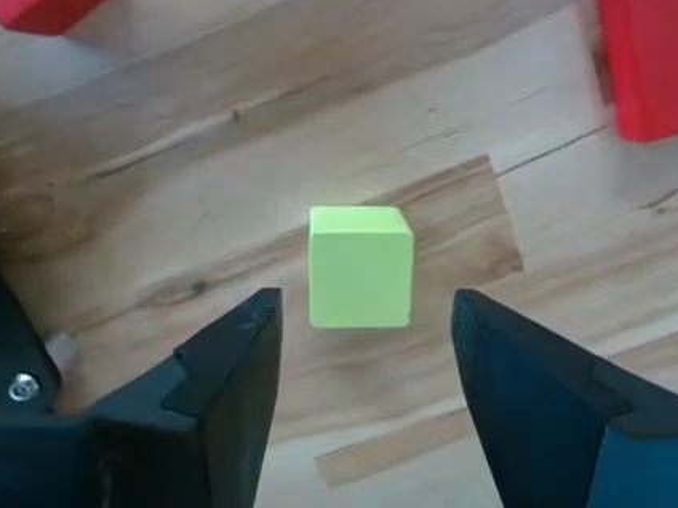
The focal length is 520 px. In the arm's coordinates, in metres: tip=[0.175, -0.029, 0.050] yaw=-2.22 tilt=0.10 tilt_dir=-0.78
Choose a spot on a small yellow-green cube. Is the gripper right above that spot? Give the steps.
Small yellow-green cube: pixel (360, 265)
Where the gripper would land: (368, 274)
Gap right in the picture ~ -0.001 m
Gap up in the picture ~ 0.002 m
Picture right, in the arm's axes = (cos(yaw), sin(yaw)) = (cos(-2.22), sin(-2.22)) = (-0.605, -0.797)
Picture up, in the arm's axes = (-sin(yaw), cos(yaw)) = (0.797, -0.605)
Move = gap right * picture right + gap up * picture up = -0.001 * (-0.605, -0.797) + 0.002 * (0.797, -0.605) = (0.002, 0.000) m
Goal = tip + move = (0.175, -0.029) + (0.002, 0.000) = (0.177, -0.029) m
Length of the move = sqrt(0.002**2 + 0.000**2) = 0.002 m
Lined up (within 0.02 m)? 0.002 < 0.02, so yes
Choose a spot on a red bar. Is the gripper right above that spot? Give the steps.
Red bar: pixel (654, 32)
Where the gripper would land: (368, 274)
Gap right in the picture ~ 0.083 m
Gap up in the picture ~ 0.062 m
Picture right, in the arm's axes = (cos(yaw), sin(yaw)) = (cos(-2.22), sin(-2.22)) = (-0.605, -0.797)
Picture up, in the arm's axes = (-sin(yaw), cos(yaw)) = (0.797, -0.605)
Move = gap right * picture right + gap up * picture up = 0.083 * (-0.605, -0.797) + 0.062 * (0.797, -0.605) = (-0.001, -0.104) m
Goal = tip + move = (0.175, -0.029) + (-0.001, -0.104) = (0.174, -0.133) m
Length of the move = sqrt((-0.001)**2 + (-0.104)**2) = 0.104 m
Lined up (within 0.02 m)? 0.104 >= 0.02, so no
